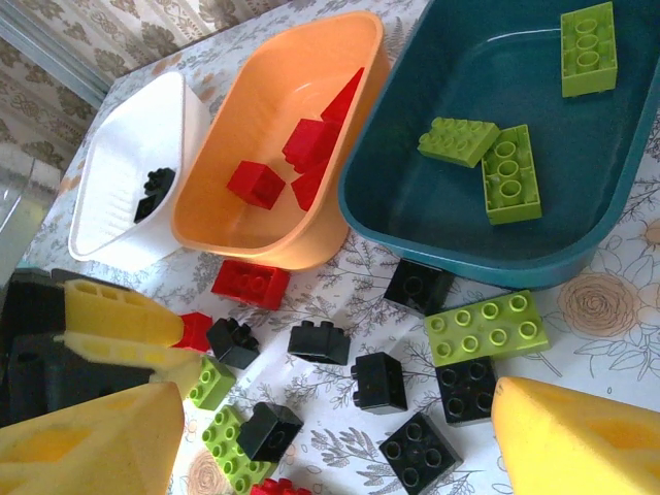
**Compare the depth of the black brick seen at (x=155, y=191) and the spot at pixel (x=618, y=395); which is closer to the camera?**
spot at pixel (x=618, y=395)

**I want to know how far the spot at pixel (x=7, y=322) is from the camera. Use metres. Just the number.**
0.172

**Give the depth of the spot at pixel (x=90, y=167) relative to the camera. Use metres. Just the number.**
0.497

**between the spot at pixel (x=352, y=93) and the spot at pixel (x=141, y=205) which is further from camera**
spot at pixel (x=141, y=205)

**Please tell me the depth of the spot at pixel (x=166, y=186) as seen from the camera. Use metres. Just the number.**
0.474

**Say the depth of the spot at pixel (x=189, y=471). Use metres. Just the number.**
0.309

